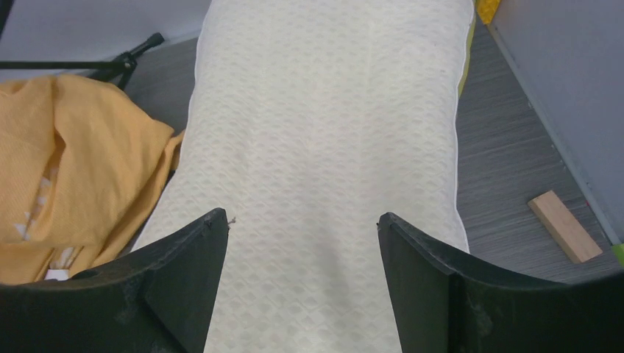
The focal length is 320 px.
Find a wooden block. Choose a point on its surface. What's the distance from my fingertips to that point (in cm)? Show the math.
Where the fingertips would meet: pixel (301, 219), depth ~ 14.9 cm
Wooden block: pixel (579, 246), depth ~ 32.2 cm
Ahead = object depth - fingertip depth = 32.2 - 14.9 = 17.3 cm
Right of the fingertips ~ 28.1 cm
Down from the fingertips ~ 5.0 cm
Straight-line distance = sqrt(ahead**2 + right**2 + down**2) = sqrt(17.3**2 + 28.1**2 + 5.0**2) = 33.4 cm
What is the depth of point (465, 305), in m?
0.069
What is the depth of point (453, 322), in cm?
7.4
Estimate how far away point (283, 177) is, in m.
0.327
